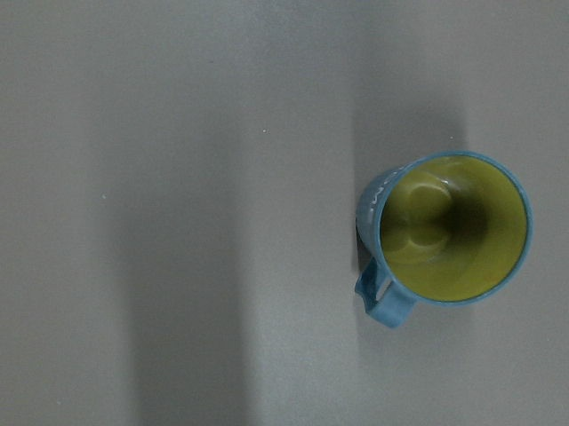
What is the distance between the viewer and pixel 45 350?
1.082 feet

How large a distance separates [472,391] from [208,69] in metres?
0.323

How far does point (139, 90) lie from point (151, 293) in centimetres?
15.9

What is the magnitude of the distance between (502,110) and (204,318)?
278mm

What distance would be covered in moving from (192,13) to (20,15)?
0.442 ft

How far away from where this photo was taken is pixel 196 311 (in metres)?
0.325

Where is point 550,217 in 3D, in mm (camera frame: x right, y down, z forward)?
(201, 5, 312)

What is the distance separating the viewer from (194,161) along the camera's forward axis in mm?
319

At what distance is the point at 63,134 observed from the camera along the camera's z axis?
321mm

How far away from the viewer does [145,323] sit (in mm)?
326

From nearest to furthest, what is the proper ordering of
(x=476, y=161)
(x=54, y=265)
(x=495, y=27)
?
(x=476, y=161), (x=495, y=27), (x=54, y=265)

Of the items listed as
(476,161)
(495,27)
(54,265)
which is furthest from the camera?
(54,265)

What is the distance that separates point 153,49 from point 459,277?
0.275 meters

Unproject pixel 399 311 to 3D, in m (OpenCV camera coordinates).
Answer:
(0.065, 0.057, 0.235)

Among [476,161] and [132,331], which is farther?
[132,331]

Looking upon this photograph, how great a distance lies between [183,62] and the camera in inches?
12.41

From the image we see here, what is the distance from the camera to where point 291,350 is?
0.323 m

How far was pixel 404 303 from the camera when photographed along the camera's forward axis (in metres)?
0.234

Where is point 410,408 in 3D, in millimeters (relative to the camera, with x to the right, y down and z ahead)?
(98, 155, 322)

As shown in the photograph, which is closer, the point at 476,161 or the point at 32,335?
the point at 476,161

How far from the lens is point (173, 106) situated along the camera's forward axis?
317mm

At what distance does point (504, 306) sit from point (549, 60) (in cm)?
18.9

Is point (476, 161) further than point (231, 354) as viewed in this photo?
No
